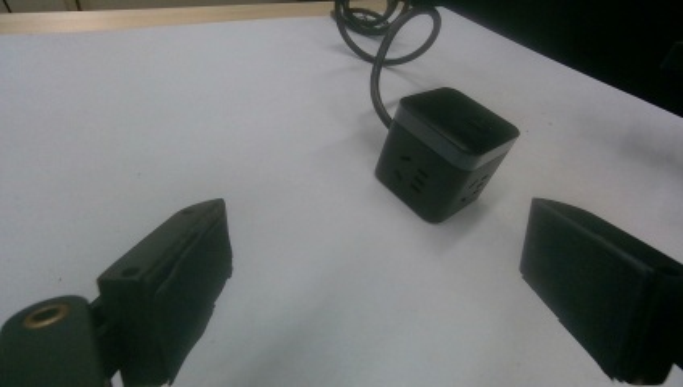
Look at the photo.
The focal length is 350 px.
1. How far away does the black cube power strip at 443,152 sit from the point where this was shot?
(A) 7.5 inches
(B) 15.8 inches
A
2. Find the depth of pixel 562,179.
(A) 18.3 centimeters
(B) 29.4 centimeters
B
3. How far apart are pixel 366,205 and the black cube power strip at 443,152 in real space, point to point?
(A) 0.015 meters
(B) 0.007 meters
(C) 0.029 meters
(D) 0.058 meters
D
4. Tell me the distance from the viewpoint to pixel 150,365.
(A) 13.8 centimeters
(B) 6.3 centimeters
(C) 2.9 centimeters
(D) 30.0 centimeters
B
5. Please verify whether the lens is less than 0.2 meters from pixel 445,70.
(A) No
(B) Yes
A
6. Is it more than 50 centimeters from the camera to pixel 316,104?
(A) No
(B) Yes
A
